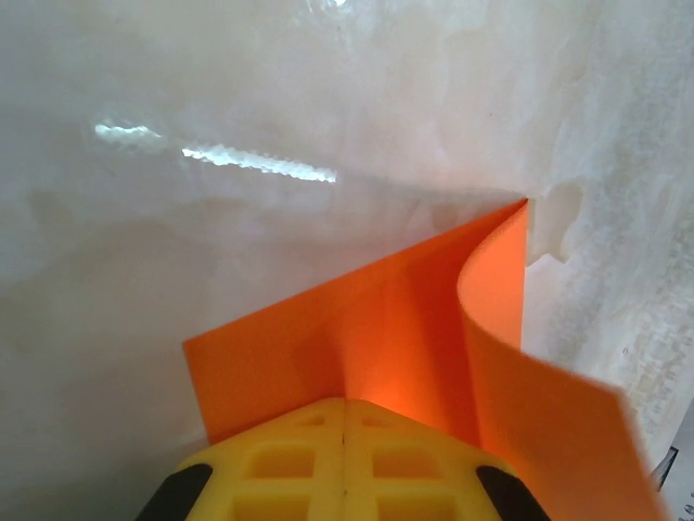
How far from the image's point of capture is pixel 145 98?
0.052 m

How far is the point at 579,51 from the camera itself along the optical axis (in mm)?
109

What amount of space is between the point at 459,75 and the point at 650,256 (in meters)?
0.186

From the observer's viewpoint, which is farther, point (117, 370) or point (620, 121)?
point (620, 121)

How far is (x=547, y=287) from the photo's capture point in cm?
14.3

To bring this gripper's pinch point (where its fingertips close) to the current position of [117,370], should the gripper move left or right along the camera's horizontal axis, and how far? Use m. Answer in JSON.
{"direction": "left", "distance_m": 0.033}

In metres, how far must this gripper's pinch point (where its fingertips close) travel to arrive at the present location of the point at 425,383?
0.027

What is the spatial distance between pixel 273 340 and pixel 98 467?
0.106 feet

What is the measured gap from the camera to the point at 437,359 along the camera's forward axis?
110 mm

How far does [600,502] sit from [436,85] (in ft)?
0.256

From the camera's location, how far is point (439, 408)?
11.8 centimetres

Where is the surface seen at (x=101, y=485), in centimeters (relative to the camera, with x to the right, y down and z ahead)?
(-3.7, 3.4, 6.5)

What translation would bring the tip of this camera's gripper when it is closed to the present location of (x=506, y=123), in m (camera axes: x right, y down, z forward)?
(0.038, -0.067, 0.006)

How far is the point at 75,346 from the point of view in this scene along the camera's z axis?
0.056 meters

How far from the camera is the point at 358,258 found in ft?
0.274

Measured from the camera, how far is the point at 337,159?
7.3 centimetres

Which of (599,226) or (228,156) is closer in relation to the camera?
(228,156)

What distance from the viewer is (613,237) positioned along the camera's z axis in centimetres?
16.8

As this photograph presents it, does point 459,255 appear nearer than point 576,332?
Yes

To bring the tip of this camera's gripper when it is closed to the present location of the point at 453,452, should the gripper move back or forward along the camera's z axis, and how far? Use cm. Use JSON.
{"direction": "back", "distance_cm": 2.5}

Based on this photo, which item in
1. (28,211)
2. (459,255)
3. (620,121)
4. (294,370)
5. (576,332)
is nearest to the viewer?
(28,211)

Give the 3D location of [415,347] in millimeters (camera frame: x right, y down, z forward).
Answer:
(18, 20, 103)

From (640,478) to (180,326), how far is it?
0.235 feet

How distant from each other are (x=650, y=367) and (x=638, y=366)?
4.1 cm

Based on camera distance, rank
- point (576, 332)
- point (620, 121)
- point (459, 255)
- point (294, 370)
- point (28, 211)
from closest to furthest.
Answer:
1. point (28, 211)
2. point (294, 370)
3. point (459, 255)
4. point (620, 121)
5. point (576, 332)

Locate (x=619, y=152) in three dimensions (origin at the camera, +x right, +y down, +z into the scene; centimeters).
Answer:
(9.7, -3.9, 14.6)
